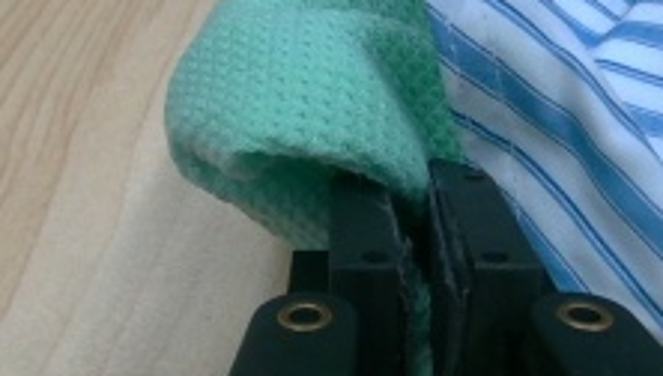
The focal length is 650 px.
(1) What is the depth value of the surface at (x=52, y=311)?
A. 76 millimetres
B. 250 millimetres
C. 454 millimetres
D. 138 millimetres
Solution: D
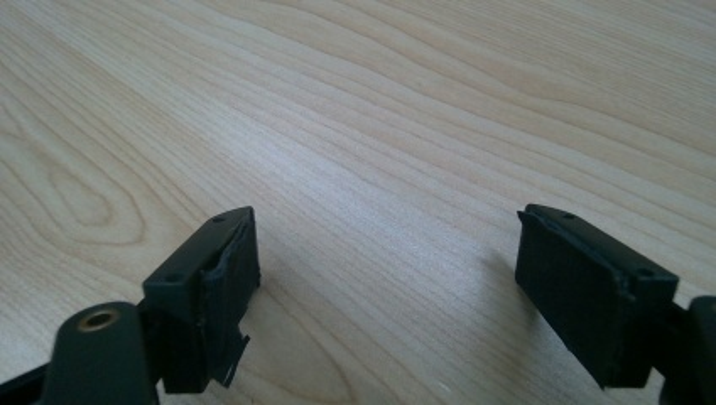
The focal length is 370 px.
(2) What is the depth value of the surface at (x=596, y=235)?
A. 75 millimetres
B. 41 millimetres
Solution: A
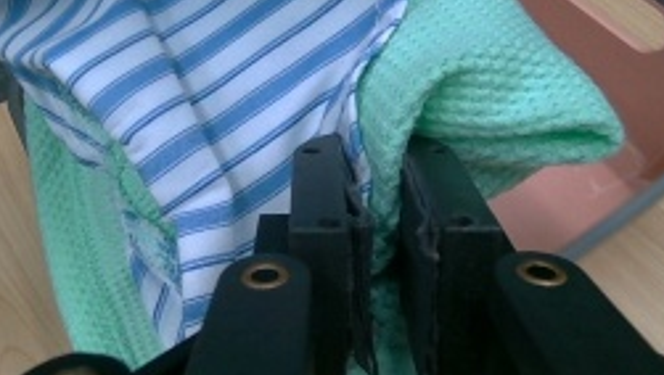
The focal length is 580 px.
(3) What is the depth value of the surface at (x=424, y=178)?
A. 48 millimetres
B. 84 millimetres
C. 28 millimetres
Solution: B
